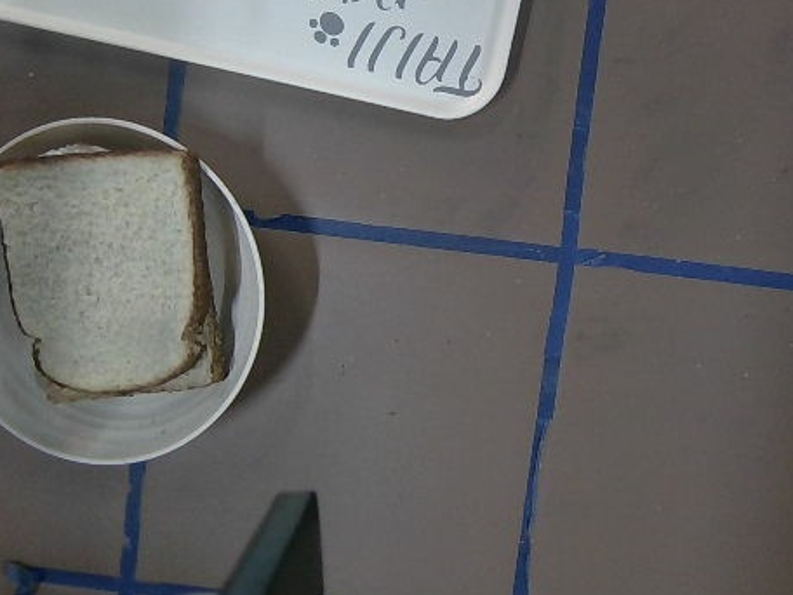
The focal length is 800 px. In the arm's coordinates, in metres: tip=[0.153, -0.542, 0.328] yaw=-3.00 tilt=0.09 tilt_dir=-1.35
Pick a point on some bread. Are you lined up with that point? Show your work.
Bread: at (105, 249)
Spot straight below the gripper: (527, 305)
Gap right in the image ≈ -0.238 m
Gap up in the image ≈ 0.041 m
Image right, in the arm's axes = (cos(yaw), sin(yaw)) = (cos(-3.00), sin(-3.00)) = (-0.990, -0.141)
Image up, in the arm's axes = (-sin(yaw), cos(yaw)) = (0.141, -0.990)
Move = gap right × image right + gap up × image up = -0.238 × (-0.990, -0.141) + 0.041 × (0.141, -0.990) = (0.241, -0.007) m
Target = tip + move = (0.153, -0.542) + (0.241, -0.007) = (0.394, -0.549) m
Distance to move = √(0.241² + (-0.007)²) = 0.241 m
Lined up (within 0.02 m)? 0.241 ≥ 0.02, so no
